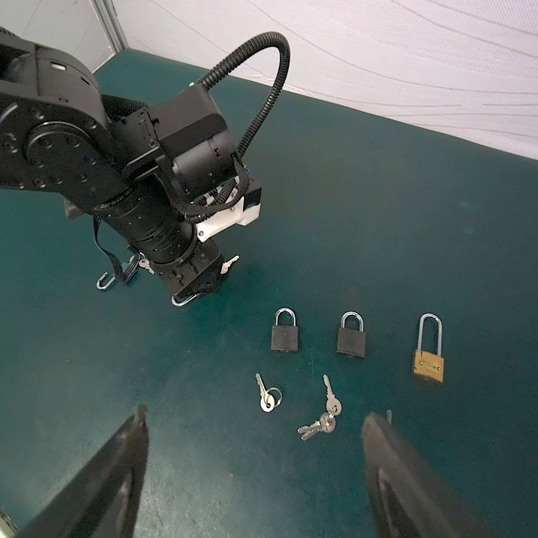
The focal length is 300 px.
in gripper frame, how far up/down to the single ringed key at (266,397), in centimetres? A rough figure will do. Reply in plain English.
The gripper should go 19 centimeters down.
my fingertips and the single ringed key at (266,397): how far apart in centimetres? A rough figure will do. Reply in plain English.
Something like 26 centimeters.
